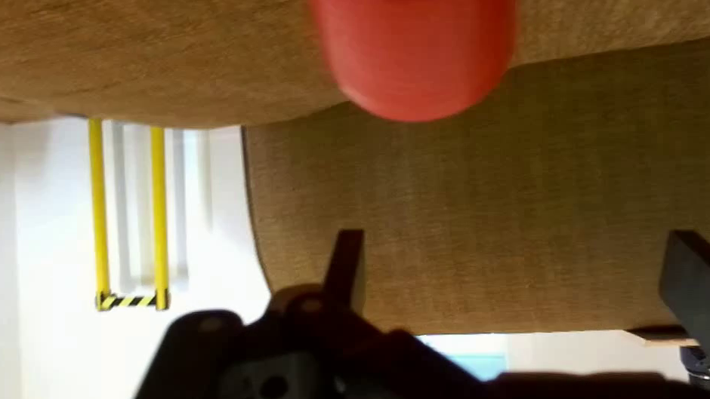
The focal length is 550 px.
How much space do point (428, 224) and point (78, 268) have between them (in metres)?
2.951

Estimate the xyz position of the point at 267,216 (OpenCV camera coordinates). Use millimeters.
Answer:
(-89, 18, 580)

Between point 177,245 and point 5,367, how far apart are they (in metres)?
1.227

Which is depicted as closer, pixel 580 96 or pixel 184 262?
pixel 580 96

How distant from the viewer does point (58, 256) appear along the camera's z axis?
3107mm

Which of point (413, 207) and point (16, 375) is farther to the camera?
point (16, 375)

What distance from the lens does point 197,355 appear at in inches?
3.95

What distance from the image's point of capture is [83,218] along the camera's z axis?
9.986ft

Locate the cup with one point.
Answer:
[415, 26]

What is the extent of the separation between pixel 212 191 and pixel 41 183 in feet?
3.567

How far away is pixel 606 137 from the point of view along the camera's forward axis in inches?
18.25

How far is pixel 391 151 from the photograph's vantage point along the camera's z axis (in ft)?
1.716

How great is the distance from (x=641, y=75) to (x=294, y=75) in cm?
29.2

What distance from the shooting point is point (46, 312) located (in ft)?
10.274

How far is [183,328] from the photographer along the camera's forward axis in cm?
10.8

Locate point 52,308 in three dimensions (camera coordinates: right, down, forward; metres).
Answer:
(-1.586, 0.577, 3.113)

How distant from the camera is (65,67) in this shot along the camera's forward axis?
0.323 metres

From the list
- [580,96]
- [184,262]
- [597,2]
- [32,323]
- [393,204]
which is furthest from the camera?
[32,323]
